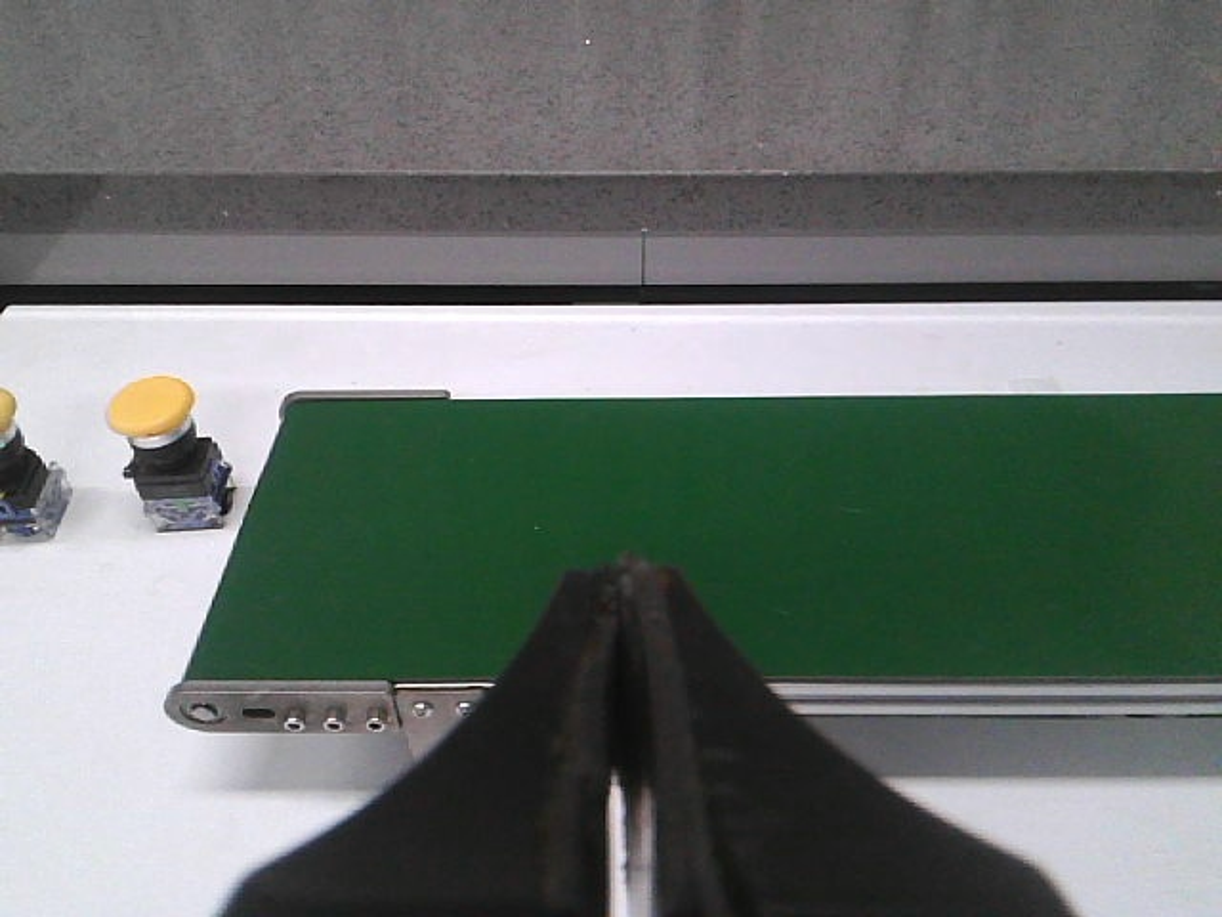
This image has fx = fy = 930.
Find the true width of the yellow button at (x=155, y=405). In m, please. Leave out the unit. 0.036
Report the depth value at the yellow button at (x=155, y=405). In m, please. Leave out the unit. 0.431
